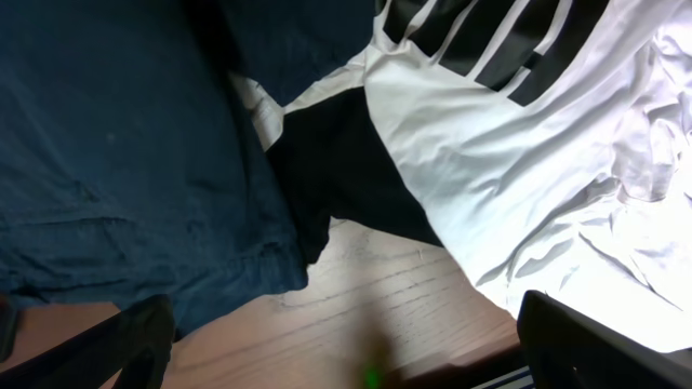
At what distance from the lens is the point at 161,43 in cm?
19.9

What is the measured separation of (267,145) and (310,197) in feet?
0.179

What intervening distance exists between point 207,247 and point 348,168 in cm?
12.5

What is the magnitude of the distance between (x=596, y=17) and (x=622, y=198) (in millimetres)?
149

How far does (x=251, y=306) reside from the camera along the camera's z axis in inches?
13.30

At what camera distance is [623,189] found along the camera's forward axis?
27.7cm

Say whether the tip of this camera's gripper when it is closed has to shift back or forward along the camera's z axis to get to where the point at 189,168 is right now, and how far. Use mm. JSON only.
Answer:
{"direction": "forward", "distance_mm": 140}

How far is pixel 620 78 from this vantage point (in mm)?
236

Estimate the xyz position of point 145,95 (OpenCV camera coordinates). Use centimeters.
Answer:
(-11.7, -5.8, 20.6)

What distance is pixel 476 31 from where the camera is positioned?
0.219m

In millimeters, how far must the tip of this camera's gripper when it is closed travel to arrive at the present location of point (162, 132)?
182

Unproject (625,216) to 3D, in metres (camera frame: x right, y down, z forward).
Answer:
(0.234, 0.020, 0.288)

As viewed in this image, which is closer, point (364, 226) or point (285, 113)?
point (285, 113)

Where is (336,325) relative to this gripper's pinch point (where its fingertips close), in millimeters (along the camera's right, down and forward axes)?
(-6, 98, 255)

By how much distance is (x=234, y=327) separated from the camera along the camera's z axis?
13.63 inches

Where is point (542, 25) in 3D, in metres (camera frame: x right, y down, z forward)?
(0.122, -0.103, 0.212)

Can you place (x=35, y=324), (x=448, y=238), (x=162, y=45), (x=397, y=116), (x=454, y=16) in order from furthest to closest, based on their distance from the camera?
(x=35, y=324), (x=448, y=238), (x=397, y=116), (x=454, y=16), (x=162, y=45)

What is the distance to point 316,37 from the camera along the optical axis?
0.762 ft

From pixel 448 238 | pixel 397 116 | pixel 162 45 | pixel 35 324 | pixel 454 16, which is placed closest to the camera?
pixel 162 45

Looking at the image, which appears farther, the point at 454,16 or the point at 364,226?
the point at 364,226

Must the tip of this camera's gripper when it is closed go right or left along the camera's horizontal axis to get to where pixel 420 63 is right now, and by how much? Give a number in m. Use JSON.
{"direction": "right", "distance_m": 0.052}

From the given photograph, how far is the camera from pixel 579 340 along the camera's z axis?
0.233 ft

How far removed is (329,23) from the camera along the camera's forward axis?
229mm

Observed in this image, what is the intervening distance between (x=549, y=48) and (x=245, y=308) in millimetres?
325

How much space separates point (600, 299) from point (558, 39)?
0.795 ft

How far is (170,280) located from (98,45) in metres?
0.190

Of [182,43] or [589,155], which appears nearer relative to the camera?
[182,43]
